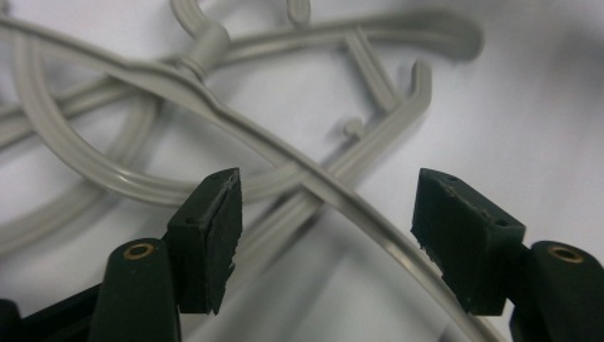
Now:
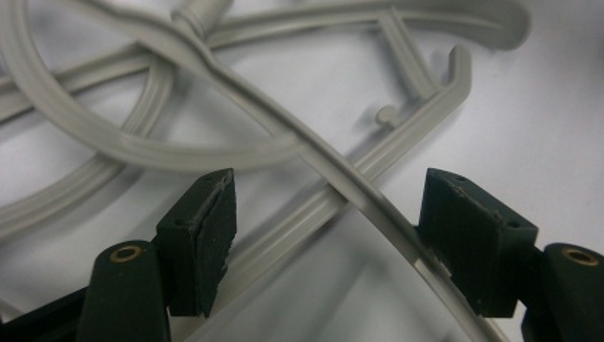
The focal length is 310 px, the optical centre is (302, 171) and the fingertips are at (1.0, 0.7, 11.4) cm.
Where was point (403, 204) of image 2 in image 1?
[379, 203]
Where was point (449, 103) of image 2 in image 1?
[410, 114]
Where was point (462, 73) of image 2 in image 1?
[422, 86]
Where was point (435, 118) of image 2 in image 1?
[397, 129]
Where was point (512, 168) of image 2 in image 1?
[473, 171]
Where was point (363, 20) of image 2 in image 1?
[333, 40]
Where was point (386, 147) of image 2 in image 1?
[353, 156]
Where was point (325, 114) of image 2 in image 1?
[299, 128]
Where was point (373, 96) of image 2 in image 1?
[343, 109]
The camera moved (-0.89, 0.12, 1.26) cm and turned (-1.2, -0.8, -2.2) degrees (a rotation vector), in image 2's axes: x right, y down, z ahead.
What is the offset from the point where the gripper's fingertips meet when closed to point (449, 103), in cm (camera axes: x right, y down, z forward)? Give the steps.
Same point in image 1: (410, 114)
Lens distortion: small
Corrected for the turn = (410, 114) rotated by (1.2, 0.8, 2.2) degrees = (418, 111)
Shift in x = 418 - 449 = -31 px
Pixels from centre = 418 - 302 = 116 px
Depth = (focal length * move right - pixels from centre * move ahead) / shift = (310 * (-0.89) - 116 * 1.26) / (-31) = (-275.9 - 146.16) / (-31) = -422.06 / (-31) = 13.6 cm
Right of the camera = (x - centre x) * depth / focal length = (449 - 302) * 13.6 / 310 = 6.4 cm
Down from the camera = (y - centre y) * depth / focal length = (103 - 171) * 13.6 / 310 = -3.0 cm
Offset = (right, down, depth) - fingertips = (6.4, -3.0, 13.6) - (1.0, 0.7, 11.4) = (5.4, -3.7, 2.2) cm
Would the fingertips close on that exact spot? no
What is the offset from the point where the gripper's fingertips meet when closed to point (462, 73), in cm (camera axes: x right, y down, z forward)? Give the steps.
Same point in image 1: (422, 86)
Lens distortion: small
Corrected for the turn = (422, 86) rotated by (1.2, 0.8, 2.2) degrees = (431, 83)
Shift in x = 431 - 462 = -31 px
Pixels from centre = 431 - 302 = 129 px
Depth = (focal length * move right - pixels from centre * move ahead) / shift = (310 * (-0.89) - 129 * 1.26) / (-31) = (-275.9 - 162.54) / (-31) = -438.44 / (-31) = 14.1 cm
Right of the camera = (x - centre x) * depth / focal length = (462 - 302) * 14.1 / 310 = 7.3 cm
Down from the camera = (y - centre y) * depth / focal length = (73 - 171) * 14.1 / 310 = -4.5 cm
Offset = (right, down, depth) - fingertips = (7.3, -4.5, 14.1) - (1.0, 0.7, 11.4) = (6.3, -5.2, 2.7) cm
Would the fingertips close on that exact spot? no
